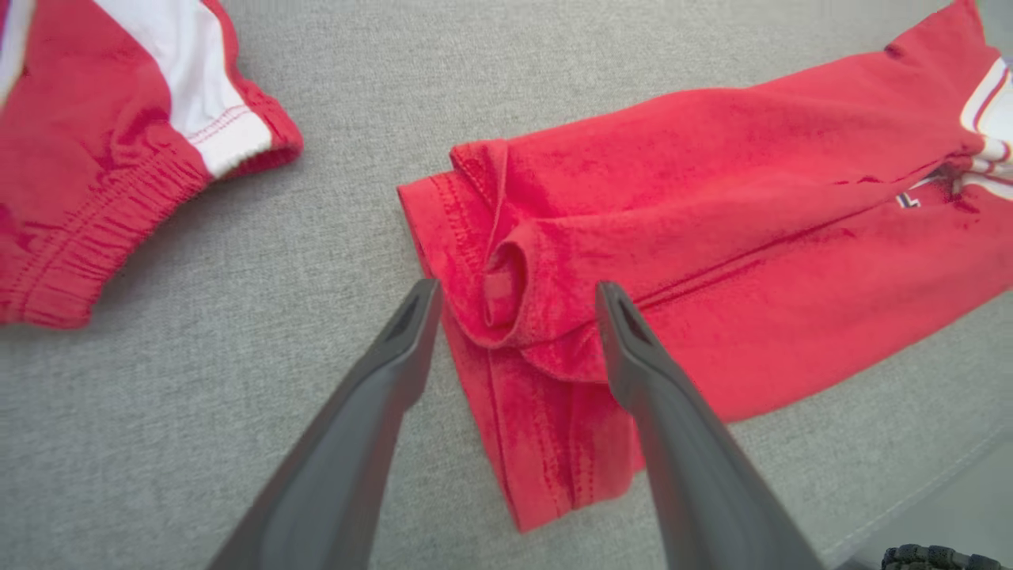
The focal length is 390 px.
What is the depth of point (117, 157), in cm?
11.3
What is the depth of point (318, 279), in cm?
13.3
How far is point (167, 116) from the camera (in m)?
0.125
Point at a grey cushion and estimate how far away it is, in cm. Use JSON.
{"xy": [160, 402], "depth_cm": 11.1}
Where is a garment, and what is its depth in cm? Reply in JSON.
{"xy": [135, 115], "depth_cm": 11.9}
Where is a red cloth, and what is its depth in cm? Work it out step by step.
Pixel: (726, 199)
Endpoints: (689, 91), (792, 402)
Apparent size = sqrt((792 - 689)**2 + (402 - 91)**2) = 328 px
Actual size ~ 13.4 cm
Depth = focal length * actual size / apparent size = 390 * 13.4 / 328 = 15.9 cm
